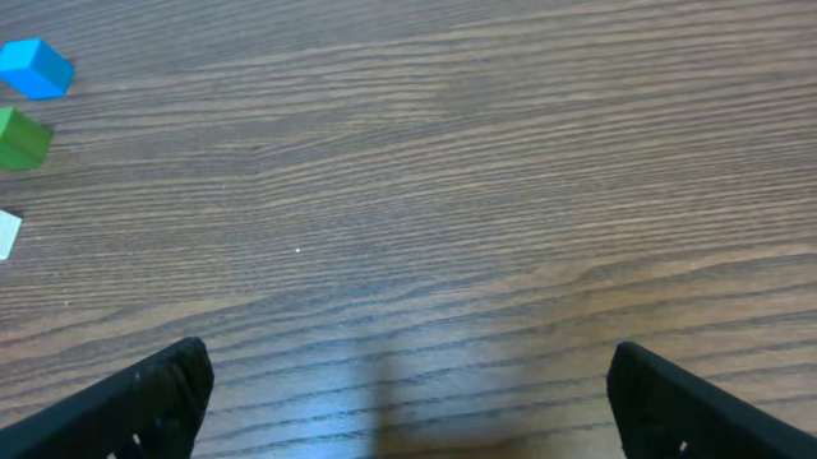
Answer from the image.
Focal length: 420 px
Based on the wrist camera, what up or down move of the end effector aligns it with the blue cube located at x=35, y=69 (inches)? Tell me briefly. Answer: You need 1.6 inches up.
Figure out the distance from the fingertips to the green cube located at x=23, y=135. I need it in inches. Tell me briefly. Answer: I estimate 11.6 inches.
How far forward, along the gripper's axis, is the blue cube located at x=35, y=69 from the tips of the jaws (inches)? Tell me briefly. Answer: Roughly 8.4 inches.
